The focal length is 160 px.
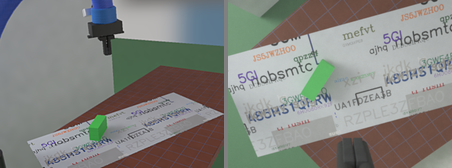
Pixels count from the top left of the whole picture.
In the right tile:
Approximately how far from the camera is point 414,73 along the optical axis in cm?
39.7

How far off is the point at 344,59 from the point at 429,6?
0.233 m

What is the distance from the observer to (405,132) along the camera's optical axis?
42.9 centimetres

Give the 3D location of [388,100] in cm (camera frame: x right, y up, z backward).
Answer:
(12.5, -4.3, -40.8)

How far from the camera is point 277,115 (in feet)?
1.319

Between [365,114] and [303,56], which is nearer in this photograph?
[303,56]

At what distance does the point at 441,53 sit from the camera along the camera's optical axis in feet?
1.281

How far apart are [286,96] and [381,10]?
0.305 meters

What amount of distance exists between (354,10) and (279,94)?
0.880 feet

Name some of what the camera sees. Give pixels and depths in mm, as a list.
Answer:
- block (317, 80): 340 mm

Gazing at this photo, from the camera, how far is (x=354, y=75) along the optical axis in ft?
1.283

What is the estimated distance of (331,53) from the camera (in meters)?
0.378

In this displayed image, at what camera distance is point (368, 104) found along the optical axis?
408mm

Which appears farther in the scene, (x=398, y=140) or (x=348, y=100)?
(x=398, y=140)

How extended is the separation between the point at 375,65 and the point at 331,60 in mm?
107

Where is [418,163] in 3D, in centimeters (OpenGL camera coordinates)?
(30.7, -30.8, -61.4)

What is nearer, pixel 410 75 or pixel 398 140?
pixel 410 75

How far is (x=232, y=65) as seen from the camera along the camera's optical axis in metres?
0.373
